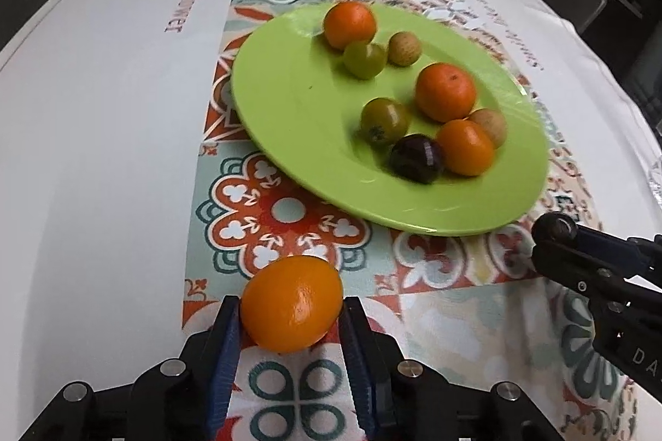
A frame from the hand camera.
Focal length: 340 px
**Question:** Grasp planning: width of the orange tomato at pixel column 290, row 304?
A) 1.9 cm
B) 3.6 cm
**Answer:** B) 3.6 cm

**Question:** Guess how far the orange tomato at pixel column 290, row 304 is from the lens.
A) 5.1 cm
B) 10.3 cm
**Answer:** B) 10.3 cm

